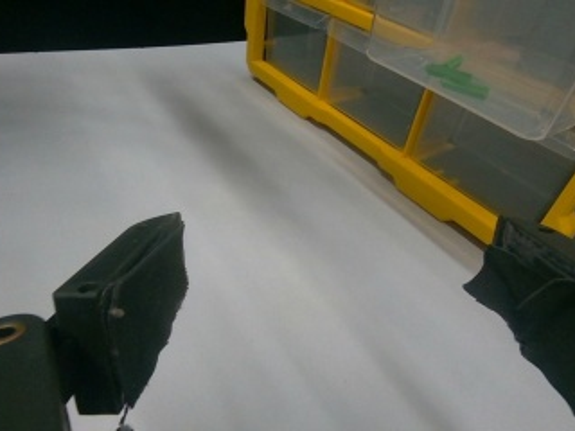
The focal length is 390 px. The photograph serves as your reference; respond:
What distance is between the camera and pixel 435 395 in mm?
199

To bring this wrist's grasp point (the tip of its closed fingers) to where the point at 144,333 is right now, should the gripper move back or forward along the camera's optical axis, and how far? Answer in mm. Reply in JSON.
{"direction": "back", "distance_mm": 35}

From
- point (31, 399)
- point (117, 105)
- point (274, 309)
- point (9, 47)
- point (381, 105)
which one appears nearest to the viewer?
point (31, 399)

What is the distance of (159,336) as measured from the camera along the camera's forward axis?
83 mm

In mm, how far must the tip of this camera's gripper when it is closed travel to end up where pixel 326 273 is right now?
147

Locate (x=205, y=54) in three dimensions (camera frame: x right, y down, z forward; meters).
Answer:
(-0.112, -0.220, 0.535)

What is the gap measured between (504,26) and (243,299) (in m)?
0.194

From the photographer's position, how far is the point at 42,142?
0.333 m

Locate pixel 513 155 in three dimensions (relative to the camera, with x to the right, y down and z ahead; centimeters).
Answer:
(15.2, -4.1, 25.8)

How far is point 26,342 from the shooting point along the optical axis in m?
0.061

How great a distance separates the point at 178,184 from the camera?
1.021 feet

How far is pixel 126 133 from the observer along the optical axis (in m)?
0.359

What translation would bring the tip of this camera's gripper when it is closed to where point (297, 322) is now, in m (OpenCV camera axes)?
(-0.005, 0.053, 0.113)

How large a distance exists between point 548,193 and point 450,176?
74 millimetres

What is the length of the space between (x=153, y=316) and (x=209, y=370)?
13.1 cm

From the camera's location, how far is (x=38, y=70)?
0.436m

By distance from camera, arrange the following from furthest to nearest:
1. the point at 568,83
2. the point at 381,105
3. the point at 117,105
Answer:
the point at 117,105
the point at 381,105
the point at 568,83

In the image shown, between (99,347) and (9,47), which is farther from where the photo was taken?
(9,47)

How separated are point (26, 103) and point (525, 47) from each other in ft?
1.367

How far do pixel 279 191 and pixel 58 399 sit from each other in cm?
27.1

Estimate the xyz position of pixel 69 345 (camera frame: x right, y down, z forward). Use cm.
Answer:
(-3.7, 2.2, 6.7)

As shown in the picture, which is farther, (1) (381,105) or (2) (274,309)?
(1) (381,105)

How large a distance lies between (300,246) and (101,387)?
0.681 ft

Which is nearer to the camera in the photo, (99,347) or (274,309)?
(99,347)

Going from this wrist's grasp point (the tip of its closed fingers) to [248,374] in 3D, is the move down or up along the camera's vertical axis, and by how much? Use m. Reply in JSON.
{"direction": "down", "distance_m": 0.073}

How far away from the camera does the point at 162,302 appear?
0.085m

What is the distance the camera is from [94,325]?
6.5cm
